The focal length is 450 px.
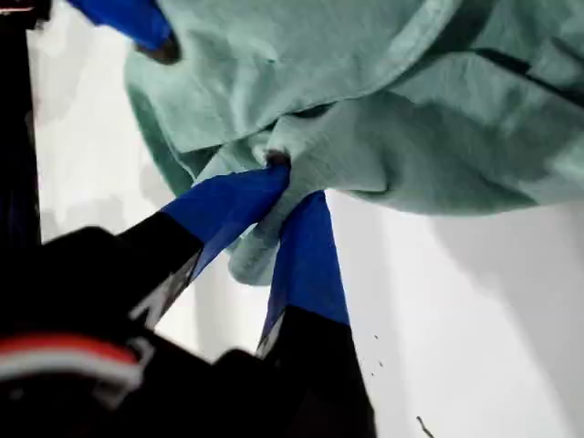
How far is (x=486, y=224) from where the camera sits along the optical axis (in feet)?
0.713
